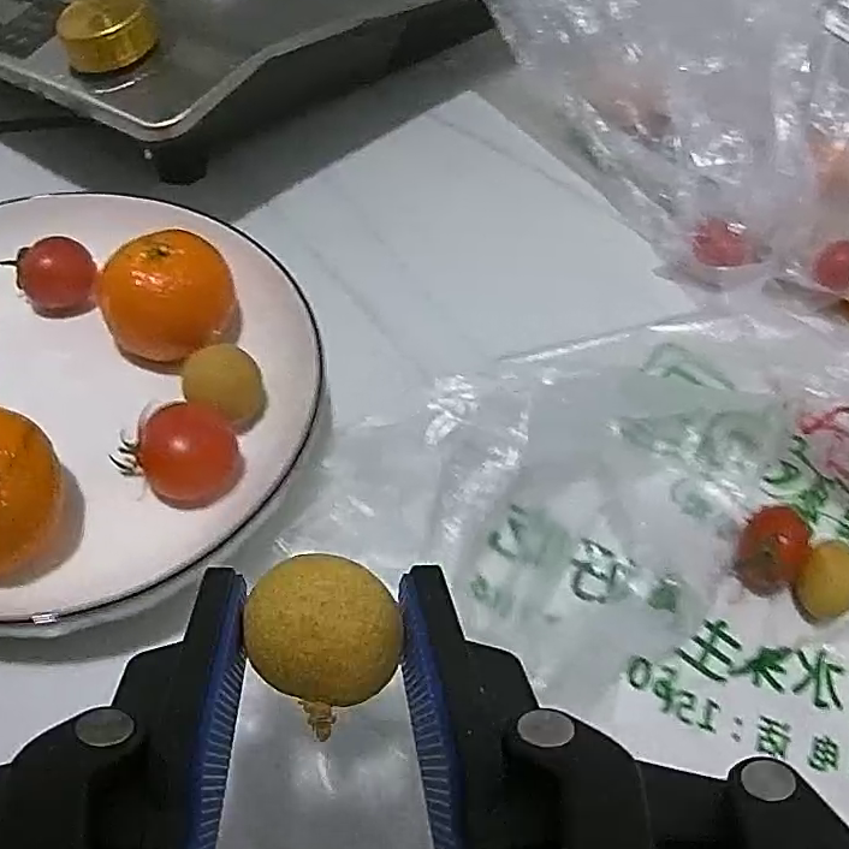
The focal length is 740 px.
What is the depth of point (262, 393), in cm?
22.5
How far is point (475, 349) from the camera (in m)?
0.28
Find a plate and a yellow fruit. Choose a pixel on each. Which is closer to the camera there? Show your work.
Plate: pixel (266, 281), depth ≈ 25.1 cm
Yellow fruit: pixel (322, 630), depth ≈ 10.9 cm
Depths: 10.9 < 25.1
Closer to the camera: yellow fruit
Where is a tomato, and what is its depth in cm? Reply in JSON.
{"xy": [771, 546], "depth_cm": 20.3}
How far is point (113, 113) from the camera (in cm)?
26.3
